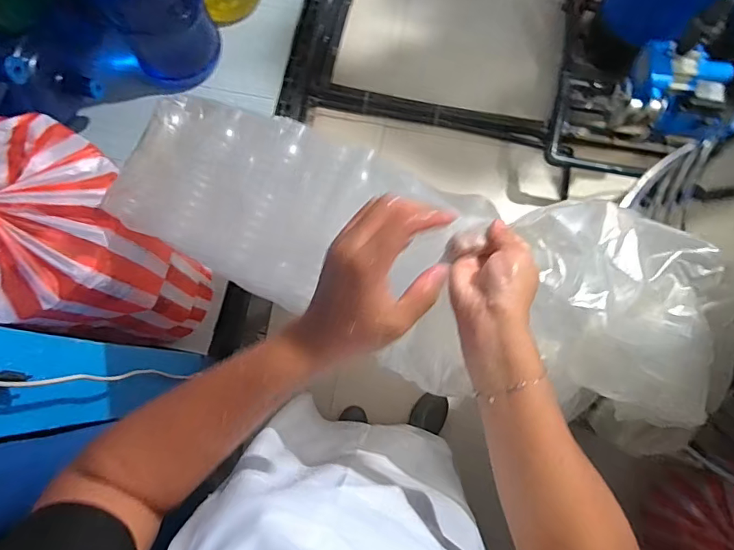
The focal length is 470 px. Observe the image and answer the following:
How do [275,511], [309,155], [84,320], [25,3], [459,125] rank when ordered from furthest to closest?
[459,125] → [25,3] → [84,320] → [309,155] → [275,511]

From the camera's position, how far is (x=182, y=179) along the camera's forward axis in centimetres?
64.2

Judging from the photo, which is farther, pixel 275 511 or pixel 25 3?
pixel 25 3

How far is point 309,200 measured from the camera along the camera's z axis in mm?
603

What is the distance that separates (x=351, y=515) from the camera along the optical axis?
32.4 centimetres

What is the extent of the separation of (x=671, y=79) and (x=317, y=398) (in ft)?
4.186

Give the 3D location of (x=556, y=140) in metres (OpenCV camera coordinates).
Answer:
(0.544, -0.388, 1.346)

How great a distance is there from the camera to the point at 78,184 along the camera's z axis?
671 mm

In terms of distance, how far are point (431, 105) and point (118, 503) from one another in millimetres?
1477

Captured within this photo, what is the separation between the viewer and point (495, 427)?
36.9 cm

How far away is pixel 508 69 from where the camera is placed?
64.07 inches

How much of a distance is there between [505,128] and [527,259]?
1.270 metres

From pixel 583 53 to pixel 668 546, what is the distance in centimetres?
143.2

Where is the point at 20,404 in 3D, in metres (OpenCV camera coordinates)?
(-0.448, 0.167, 0.596)

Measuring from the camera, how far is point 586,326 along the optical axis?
0.447m

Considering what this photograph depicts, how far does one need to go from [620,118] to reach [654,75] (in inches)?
6.46

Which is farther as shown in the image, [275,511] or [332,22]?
[332,22]

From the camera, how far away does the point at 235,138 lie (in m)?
0.647

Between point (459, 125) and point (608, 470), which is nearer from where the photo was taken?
point (608, 470)

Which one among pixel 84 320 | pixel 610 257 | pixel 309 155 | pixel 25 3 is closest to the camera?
pixel 610 257

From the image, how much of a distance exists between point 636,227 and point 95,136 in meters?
1.463

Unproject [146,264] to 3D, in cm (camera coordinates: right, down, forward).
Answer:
(-37.8, -1.9, 79.3)

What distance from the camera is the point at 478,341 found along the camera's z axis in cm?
37.3
